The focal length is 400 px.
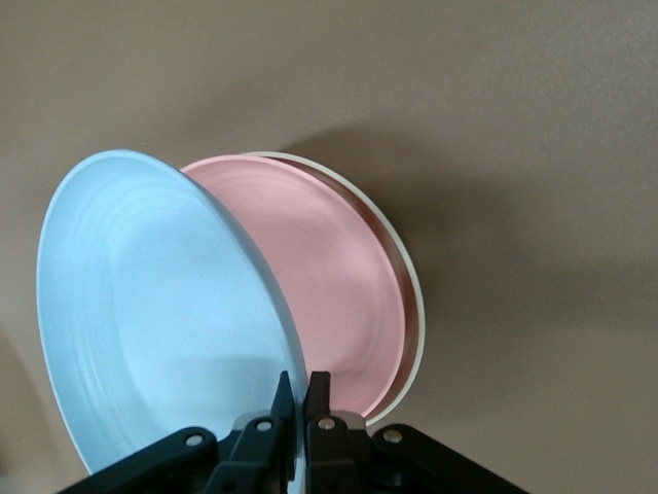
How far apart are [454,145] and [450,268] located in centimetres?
7.0

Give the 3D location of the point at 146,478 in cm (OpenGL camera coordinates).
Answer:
(-4.4, -5.5, -9.4)

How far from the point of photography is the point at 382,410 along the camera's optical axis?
0.784 ft

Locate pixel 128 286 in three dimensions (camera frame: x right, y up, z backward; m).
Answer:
(-0.101, -0.019, -0.196)

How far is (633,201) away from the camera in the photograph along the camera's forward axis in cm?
18.5

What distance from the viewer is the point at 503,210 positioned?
21.2 centimetres

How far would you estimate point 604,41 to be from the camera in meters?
0.175

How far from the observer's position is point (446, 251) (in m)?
0.231

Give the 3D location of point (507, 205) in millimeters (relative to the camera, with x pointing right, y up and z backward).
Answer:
(93, 23, -211)

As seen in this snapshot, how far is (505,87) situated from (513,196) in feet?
0.178

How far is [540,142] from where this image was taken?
0.643 feet

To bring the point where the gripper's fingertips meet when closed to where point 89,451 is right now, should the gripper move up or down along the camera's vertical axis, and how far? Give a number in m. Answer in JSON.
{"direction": "down", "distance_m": 0.047}

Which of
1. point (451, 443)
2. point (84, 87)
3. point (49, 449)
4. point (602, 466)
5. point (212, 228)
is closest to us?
point (212, 228)

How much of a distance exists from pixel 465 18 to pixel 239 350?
0.634 ft

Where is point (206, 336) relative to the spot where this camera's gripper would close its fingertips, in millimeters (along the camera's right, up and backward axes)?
(-46, 20, -17)

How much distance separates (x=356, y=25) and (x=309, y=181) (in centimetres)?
9.1

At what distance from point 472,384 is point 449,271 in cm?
7.4

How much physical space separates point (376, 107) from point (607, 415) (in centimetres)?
21.3

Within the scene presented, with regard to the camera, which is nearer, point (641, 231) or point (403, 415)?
point (641, 231)

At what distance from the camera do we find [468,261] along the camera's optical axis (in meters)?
0.228

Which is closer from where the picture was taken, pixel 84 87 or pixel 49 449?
pixel 84 87

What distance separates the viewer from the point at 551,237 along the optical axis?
20.5cm

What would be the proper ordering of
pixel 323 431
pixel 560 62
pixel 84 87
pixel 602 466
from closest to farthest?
pixel 323 431, pixel 560 62, pixel 602 466, pixel 84 87

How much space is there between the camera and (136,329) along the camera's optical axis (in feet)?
0.655

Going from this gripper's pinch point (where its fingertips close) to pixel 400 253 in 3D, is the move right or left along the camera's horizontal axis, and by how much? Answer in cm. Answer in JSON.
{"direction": "right", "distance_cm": 5.0}

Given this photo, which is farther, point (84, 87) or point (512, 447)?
point (84, 87)

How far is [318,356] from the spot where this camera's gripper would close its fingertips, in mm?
101
